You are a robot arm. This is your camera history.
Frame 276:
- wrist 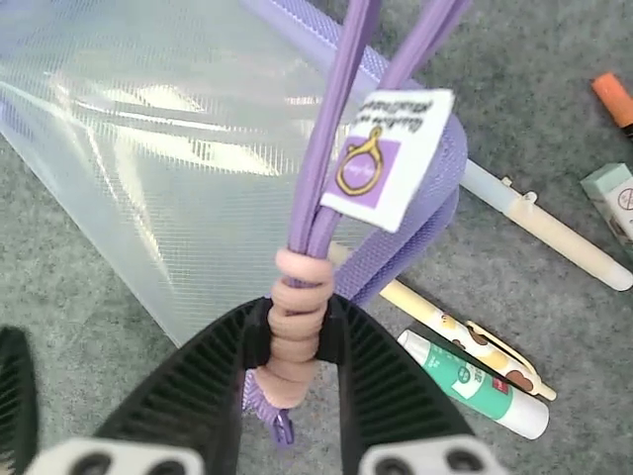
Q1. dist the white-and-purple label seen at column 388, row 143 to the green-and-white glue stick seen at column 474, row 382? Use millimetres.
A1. 169 mm

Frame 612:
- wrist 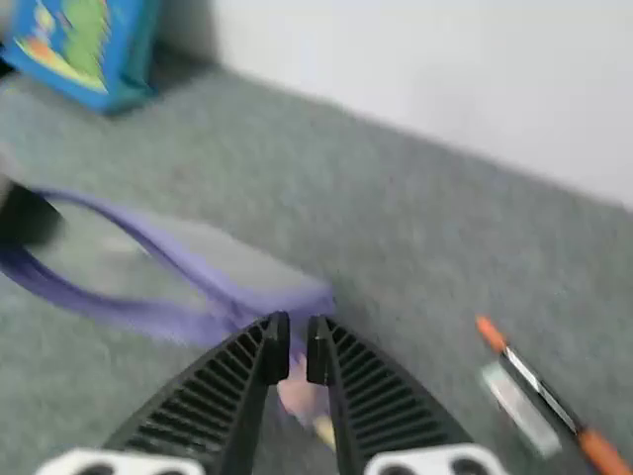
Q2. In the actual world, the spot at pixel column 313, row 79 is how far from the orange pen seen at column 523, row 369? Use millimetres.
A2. 390 mm

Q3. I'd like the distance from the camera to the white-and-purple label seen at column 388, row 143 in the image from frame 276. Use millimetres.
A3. 94 mm

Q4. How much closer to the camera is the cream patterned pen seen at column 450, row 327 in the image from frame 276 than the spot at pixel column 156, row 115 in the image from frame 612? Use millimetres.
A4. 291 mm

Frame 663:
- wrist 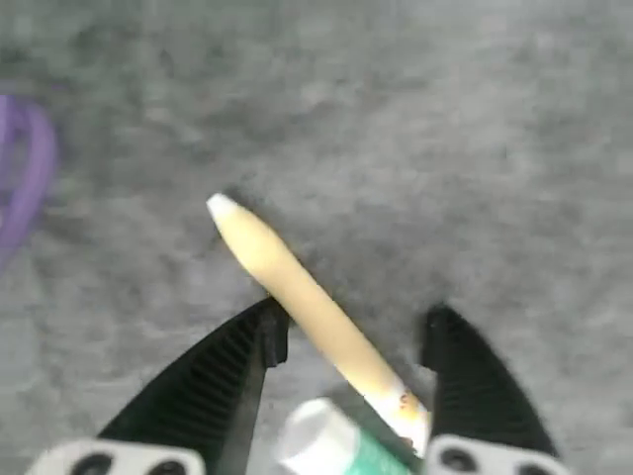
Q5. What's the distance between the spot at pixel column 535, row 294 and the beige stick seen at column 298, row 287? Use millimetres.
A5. 62 mm

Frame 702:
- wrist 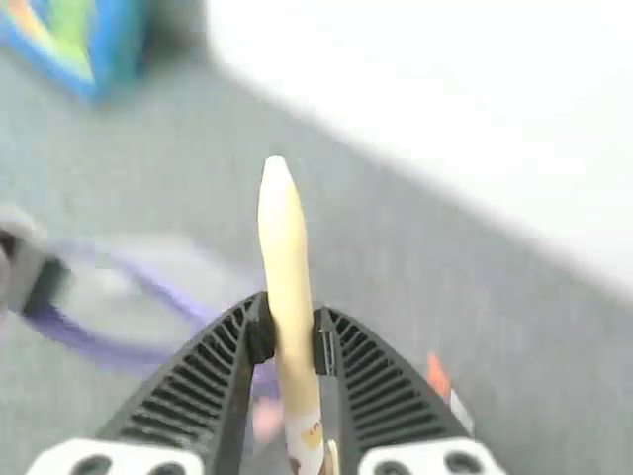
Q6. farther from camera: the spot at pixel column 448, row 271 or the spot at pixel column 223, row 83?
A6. the spot at pixel column 223, row 83

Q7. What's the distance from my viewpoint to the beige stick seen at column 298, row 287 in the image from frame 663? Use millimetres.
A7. 109 mm

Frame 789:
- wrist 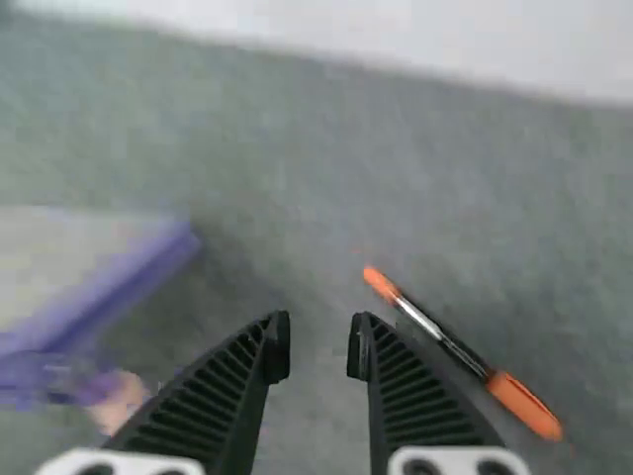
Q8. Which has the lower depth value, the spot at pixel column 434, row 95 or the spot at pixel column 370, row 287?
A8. the spot at pixel column 370, row 287

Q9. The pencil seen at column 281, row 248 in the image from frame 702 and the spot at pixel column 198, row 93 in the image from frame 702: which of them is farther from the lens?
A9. the spot at pixel column 198, row 93 in the image from frame 702

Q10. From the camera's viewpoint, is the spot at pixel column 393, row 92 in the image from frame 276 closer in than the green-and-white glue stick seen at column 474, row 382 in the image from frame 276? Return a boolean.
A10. true

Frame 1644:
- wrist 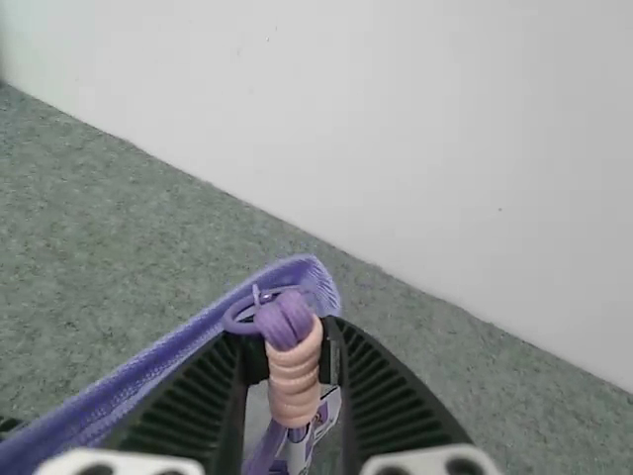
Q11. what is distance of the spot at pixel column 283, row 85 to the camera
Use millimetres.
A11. 430 mm

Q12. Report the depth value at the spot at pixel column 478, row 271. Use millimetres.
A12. 485 mm

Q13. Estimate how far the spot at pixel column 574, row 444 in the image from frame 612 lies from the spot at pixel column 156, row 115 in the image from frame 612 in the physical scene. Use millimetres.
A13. 508 mm

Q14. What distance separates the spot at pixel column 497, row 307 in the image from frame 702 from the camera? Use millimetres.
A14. 426 mm

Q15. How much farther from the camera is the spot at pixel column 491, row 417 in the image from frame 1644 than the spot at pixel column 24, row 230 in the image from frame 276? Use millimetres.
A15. 174 mm

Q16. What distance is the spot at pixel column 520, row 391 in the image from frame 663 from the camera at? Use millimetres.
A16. 93 mm

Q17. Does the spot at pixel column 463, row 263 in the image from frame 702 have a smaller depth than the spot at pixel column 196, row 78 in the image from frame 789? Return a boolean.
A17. false

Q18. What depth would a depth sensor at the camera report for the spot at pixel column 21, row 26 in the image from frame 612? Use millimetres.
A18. 531 mm

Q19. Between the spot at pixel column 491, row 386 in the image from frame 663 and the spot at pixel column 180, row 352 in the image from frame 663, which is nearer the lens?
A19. the spot at pixel column 491, row 386 in the image from frame 663

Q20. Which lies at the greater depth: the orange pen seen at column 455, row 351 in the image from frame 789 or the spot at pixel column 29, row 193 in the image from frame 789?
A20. the spot at pixel column 29, row 193 in the image from frame 789

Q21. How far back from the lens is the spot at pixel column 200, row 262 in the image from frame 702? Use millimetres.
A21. 419 mm

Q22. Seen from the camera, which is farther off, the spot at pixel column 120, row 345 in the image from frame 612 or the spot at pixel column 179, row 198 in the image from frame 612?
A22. the spot at pixel column 179, row 198 in the image from frame 612

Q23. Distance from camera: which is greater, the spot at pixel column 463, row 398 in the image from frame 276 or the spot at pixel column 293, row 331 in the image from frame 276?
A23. the spot at pixel column 463, row 398 in the image from frame 276

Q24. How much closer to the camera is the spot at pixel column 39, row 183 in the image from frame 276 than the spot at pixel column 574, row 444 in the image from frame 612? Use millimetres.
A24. 52 mm

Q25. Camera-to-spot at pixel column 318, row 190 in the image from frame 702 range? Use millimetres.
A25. 486 mm

